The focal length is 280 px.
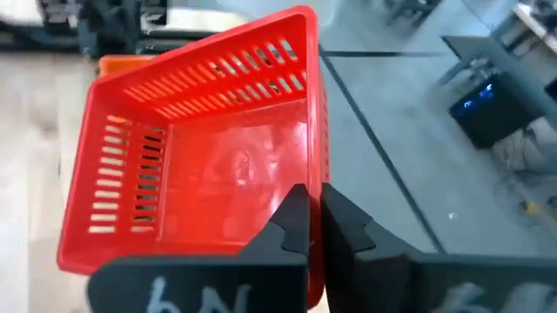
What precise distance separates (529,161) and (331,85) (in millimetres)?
2071

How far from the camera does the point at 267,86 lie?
17.4 centimetres

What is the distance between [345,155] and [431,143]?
96.4 centimetres

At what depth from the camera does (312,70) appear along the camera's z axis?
0.115m

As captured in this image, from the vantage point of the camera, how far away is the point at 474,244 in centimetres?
199.9

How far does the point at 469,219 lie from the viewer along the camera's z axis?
2115mm

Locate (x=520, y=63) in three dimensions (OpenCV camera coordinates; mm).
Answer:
(2374, -920, 2741)

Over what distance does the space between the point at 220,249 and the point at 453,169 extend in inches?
104.54

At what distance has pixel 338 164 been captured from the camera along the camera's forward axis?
192.6 centimetres

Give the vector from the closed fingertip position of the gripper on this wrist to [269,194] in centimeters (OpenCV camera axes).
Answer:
(-1.6, 0.4, 6.3)

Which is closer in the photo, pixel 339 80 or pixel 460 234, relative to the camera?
pixel 460 234

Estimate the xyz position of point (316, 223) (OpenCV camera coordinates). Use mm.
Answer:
(11, 19, 83)

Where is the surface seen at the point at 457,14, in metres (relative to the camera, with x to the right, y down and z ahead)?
(2.545, -2.045, 3.984)

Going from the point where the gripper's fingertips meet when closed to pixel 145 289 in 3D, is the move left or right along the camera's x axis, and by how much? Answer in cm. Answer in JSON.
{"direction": "left", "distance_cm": 2.7}

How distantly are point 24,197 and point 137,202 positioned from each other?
1.363ft

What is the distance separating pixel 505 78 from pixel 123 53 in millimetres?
3040

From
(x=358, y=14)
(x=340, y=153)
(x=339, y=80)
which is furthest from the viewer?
(x=358, y=14)

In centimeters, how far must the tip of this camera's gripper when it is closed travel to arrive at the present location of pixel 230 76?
9.9

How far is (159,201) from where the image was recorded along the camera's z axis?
0.203 metres

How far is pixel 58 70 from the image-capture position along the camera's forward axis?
1.940ft

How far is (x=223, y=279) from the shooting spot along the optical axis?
3.4cm

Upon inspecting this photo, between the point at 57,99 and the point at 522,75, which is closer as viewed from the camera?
the point at 57,99

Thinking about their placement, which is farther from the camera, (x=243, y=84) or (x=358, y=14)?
(x=358, y=14)

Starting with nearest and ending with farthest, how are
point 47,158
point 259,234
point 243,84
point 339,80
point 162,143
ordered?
point 259,234
point 243,84
point 162,143
point 47,158
point 339,80

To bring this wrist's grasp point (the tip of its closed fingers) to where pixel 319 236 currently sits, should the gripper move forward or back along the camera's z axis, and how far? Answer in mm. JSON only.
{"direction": "back", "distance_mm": 29}

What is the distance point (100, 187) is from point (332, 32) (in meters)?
2.978

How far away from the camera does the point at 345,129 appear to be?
2.135m
